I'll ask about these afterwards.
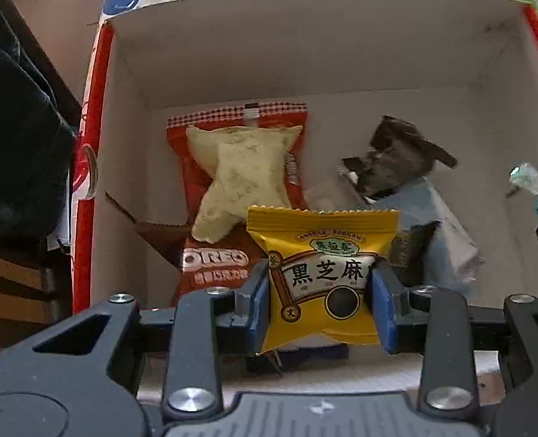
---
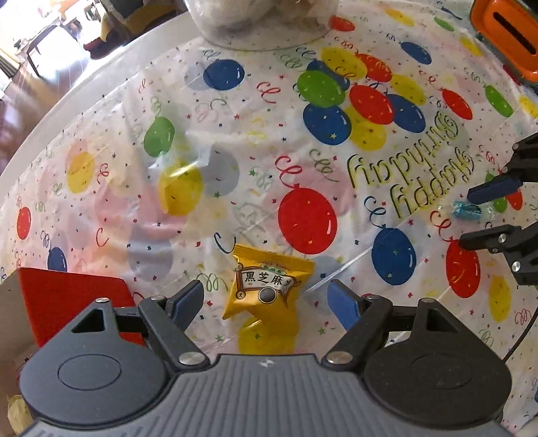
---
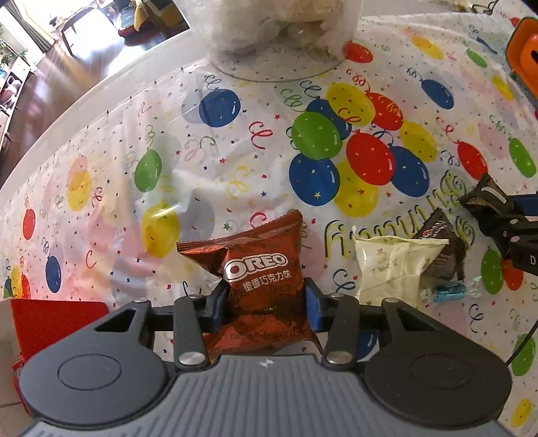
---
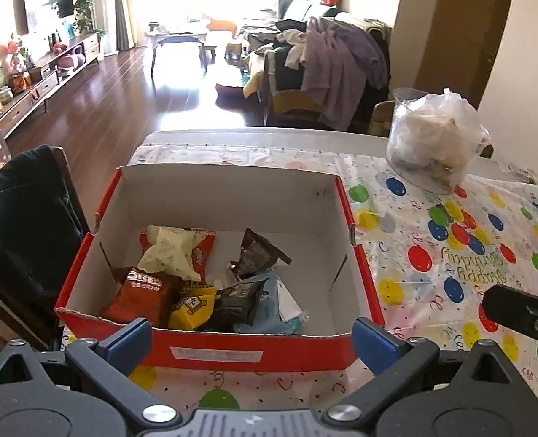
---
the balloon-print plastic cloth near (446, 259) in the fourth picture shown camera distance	0.453 meters
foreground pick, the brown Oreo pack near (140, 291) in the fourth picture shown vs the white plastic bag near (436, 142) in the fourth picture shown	The brown Oreo pack
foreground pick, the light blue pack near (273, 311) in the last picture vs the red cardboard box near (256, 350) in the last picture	The red cardboard box
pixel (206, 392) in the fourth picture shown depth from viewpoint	0.279 meters
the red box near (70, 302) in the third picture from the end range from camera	0.112 meters
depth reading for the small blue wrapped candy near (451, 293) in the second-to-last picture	0.156 meters
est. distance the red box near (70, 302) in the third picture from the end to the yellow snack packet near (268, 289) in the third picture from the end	0.126 meters
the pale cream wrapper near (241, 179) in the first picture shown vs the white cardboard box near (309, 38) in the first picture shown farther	The white cardboard box
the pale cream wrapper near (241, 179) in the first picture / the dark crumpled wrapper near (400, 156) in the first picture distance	0.100 meters
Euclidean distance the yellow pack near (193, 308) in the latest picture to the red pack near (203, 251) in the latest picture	0.107 meters
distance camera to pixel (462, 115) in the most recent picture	0.491 meters
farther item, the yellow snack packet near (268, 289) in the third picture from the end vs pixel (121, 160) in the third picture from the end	Pixel (121, 160) in the third picture from the end
